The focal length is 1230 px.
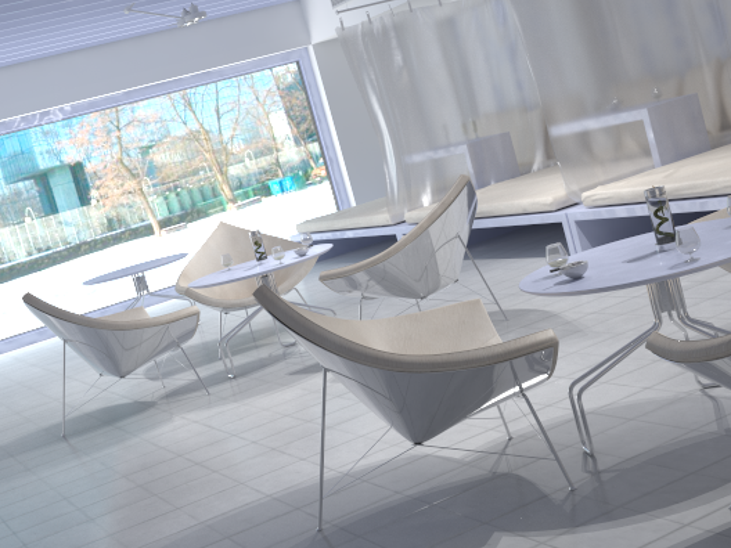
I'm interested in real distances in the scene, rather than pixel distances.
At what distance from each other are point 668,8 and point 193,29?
17.3ft

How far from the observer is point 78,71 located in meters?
11.1

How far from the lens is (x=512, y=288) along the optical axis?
7.00m

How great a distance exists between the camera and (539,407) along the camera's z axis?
4381 millimetres

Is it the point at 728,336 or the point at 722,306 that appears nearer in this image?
the point at 728,336

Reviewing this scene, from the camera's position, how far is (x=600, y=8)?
7.42 m

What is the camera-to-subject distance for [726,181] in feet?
20.0

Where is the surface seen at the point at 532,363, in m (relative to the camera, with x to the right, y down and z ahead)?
(0.45, 0.24, 3.34)

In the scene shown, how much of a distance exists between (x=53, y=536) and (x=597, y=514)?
213 cm

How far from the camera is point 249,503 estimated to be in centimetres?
417

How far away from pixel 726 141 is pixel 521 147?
85.7 inches

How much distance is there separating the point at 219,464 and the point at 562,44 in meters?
3.72

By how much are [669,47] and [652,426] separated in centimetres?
439

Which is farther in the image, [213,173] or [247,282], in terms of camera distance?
[213,173]

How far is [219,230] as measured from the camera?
7954 mm

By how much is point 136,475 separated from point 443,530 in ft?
6.47

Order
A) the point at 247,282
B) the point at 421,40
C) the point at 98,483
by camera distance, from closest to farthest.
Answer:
the point at 98,483, the point at 247,282, the point at 421,40

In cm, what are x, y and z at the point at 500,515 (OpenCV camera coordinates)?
(37, 66, 340)

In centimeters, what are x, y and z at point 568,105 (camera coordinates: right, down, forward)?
(121, -100, 733)

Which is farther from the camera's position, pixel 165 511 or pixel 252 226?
pixel 252 226

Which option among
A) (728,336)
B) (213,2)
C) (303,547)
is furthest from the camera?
(213,2)

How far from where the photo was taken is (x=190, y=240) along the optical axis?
13.4m

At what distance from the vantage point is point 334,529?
366 centimetres
